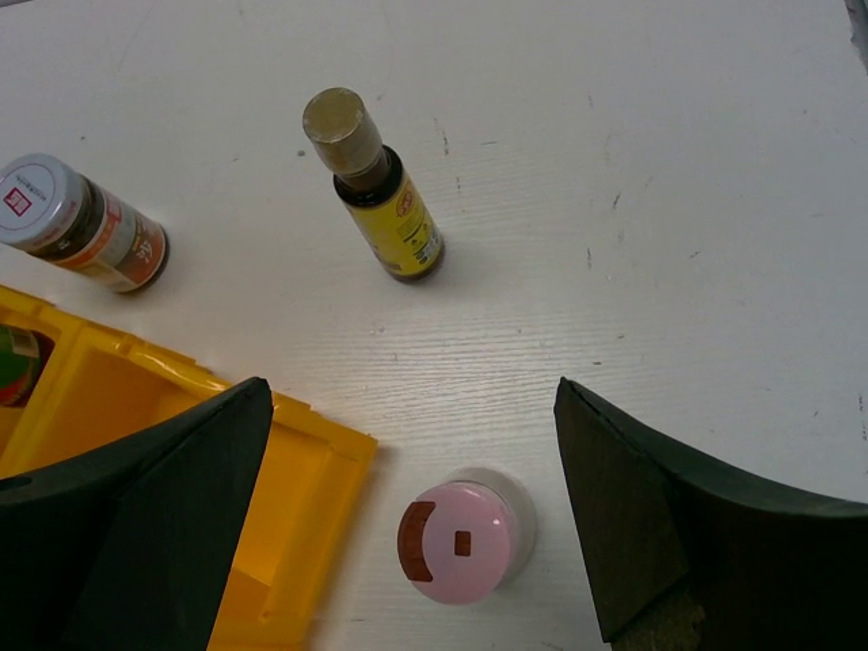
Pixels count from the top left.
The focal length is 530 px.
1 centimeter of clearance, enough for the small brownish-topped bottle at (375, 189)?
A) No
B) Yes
A
